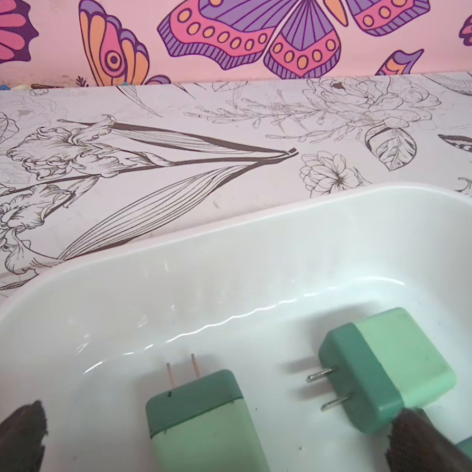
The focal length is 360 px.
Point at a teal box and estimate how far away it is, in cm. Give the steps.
Position in the image: (204, 440)
Endpoints: (160, 470), (257, 435)
Span in the image = √((257 - 160)² + (470 - 435)²) = 103 px
Actual span ≈ 4.0 cm
Distance = focal length · actual span / span in the image = 360 · 4.0 / 103 = 14.0 cm
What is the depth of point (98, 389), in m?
0.18
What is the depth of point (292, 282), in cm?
21.1
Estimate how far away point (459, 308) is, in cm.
19.5
